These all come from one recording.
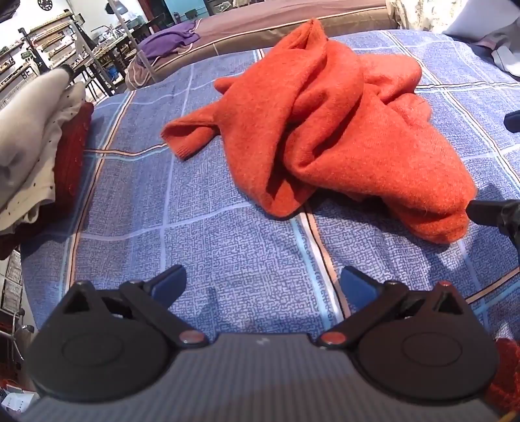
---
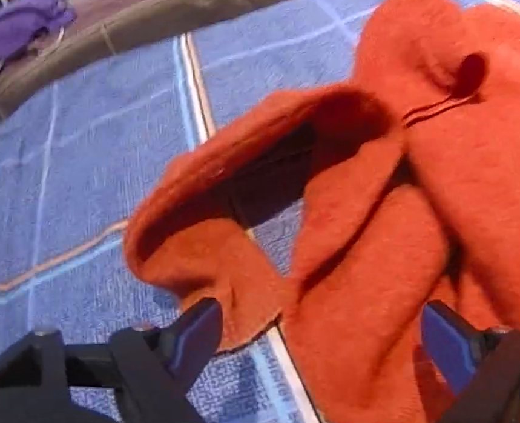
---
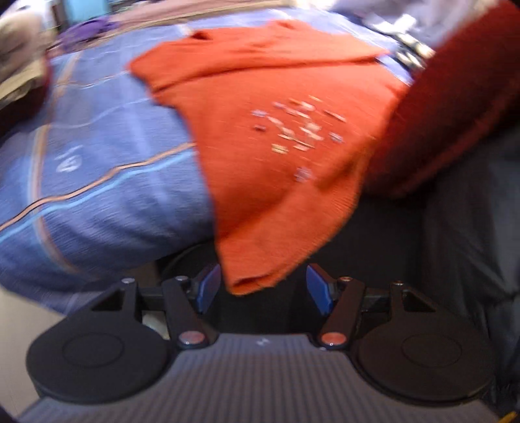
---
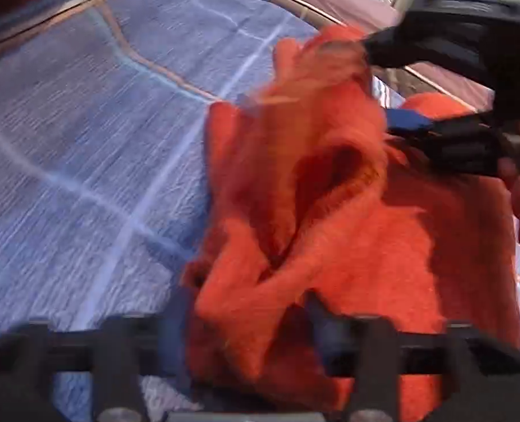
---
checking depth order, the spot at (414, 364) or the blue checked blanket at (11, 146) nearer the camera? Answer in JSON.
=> {"value": "spot at (414, 364)"}
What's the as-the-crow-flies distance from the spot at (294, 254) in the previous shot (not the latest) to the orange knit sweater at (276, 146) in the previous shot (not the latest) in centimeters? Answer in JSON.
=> {"value_cm": 10.6}
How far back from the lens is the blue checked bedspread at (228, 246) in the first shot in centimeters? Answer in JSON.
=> {"value_cm": 24.0}
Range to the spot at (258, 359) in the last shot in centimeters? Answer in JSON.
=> {"value_cm": 14.2}
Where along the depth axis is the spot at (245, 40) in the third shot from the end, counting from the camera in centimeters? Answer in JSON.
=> {"value_cm": 44.2}
